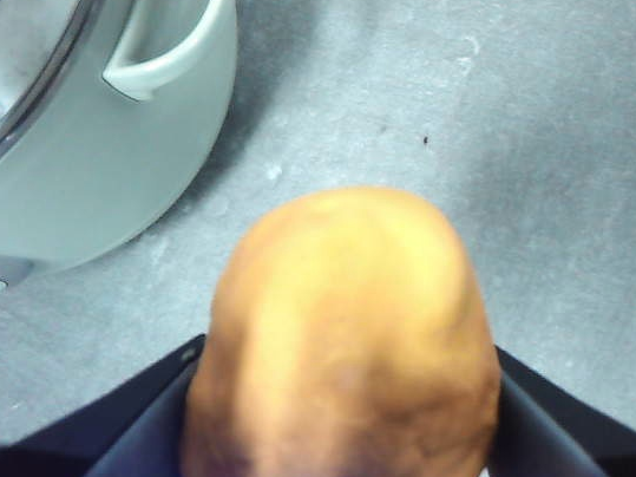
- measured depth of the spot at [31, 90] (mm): 181
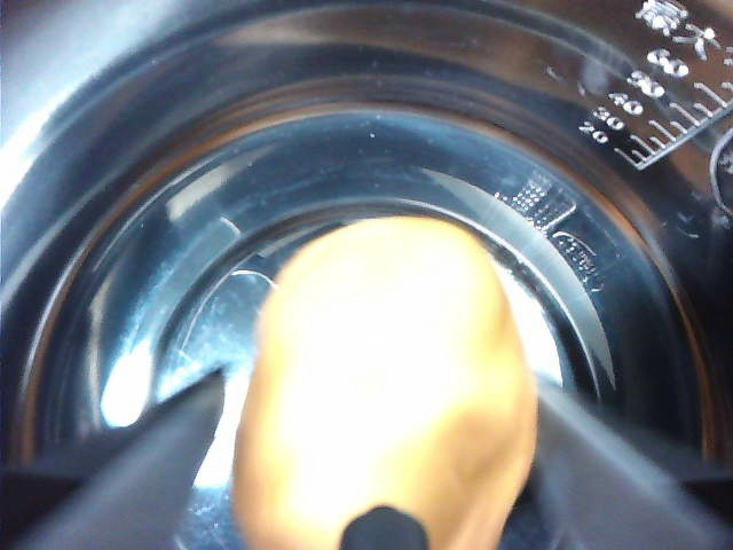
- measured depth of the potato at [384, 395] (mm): 93
